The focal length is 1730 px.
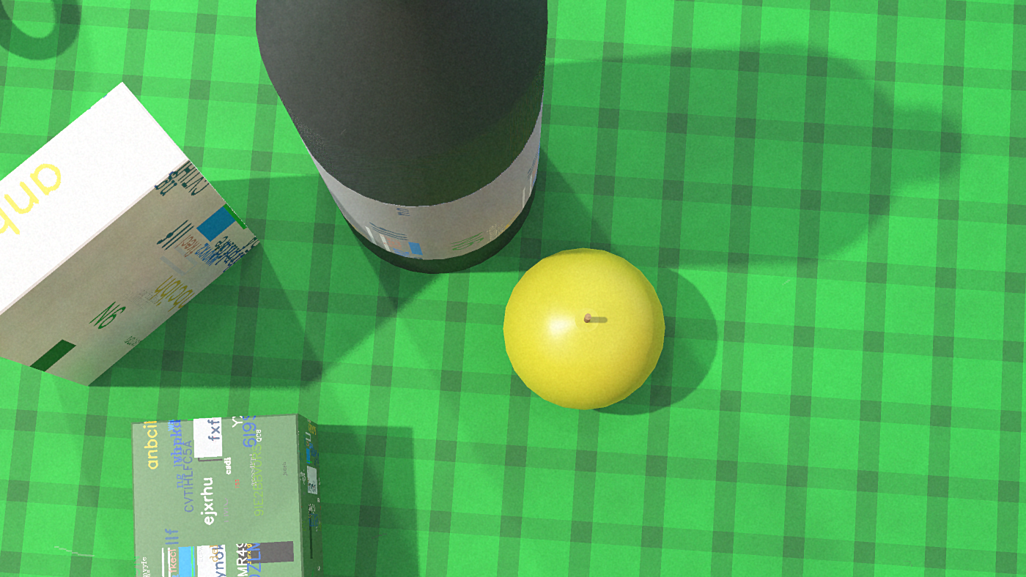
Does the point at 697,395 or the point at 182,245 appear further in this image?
the point at 697,395

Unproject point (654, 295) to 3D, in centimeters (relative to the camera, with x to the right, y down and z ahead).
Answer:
(5.7, 0.3, 70.0)

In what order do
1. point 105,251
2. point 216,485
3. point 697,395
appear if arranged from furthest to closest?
point 697,395 → point 216,485 → point 105,251

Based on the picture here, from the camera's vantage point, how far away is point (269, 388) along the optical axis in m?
0.737

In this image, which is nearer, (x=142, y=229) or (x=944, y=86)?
(x=142, y=229)

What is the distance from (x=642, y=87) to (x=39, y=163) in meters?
0.282

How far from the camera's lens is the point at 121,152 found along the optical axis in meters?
0.580

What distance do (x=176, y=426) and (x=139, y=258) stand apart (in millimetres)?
71

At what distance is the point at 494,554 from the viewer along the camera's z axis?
727 mm

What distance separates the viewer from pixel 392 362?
0.738m

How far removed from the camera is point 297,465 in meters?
0.662

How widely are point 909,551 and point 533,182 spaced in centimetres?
22.2

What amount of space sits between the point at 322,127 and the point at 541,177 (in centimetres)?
24.8

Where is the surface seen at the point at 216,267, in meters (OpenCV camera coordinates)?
(-0.125, -0.009, 0.727)

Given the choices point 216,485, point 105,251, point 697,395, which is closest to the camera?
point 105,251

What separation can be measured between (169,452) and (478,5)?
10.21 inches

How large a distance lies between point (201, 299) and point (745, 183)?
9.45 inches

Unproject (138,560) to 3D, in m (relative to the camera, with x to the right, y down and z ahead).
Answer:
(-0.142, 0.103, 0.657)

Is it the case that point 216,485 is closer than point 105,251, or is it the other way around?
point 105,251

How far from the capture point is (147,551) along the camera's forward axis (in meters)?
0.658

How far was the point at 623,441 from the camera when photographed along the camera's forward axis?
28.88 inches

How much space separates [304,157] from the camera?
2.463 feet

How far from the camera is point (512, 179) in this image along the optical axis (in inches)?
24.43
